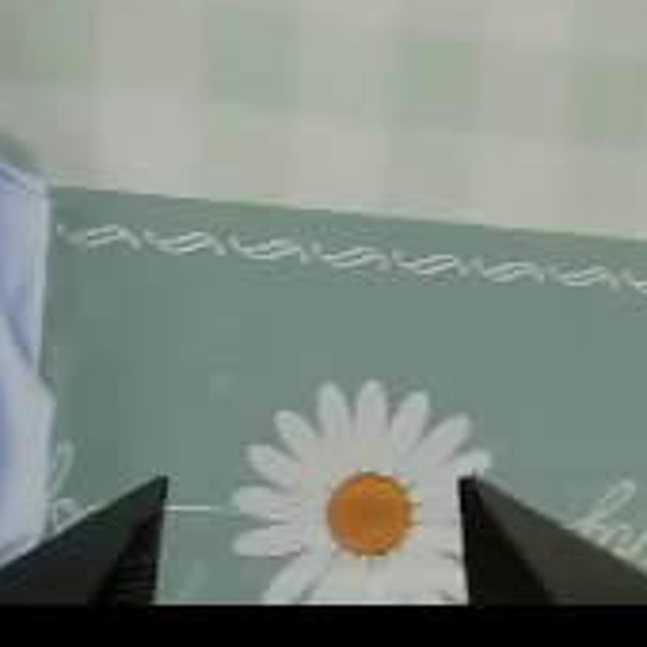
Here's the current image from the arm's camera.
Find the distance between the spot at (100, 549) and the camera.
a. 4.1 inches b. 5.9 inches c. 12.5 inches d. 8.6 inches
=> b
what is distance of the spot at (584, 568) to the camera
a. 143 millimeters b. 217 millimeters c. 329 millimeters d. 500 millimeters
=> a
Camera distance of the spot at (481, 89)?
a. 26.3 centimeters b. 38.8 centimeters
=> b
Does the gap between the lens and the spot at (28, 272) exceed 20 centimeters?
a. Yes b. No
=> a
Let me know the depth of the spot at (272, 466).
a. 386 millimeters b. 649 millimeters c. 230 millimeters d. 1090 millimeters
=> a
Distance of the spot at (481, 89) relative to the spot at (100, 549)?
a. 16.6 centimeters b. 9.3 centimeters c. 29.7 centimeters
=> c
